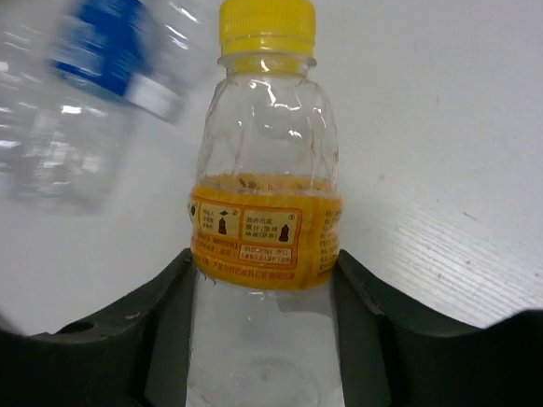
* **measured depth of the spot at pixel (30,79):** 33.7 cm
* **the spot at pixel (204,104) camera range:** 29.1 cm
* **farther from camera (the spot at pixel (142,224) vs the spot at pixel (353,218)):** the spot at pixel (142,224)
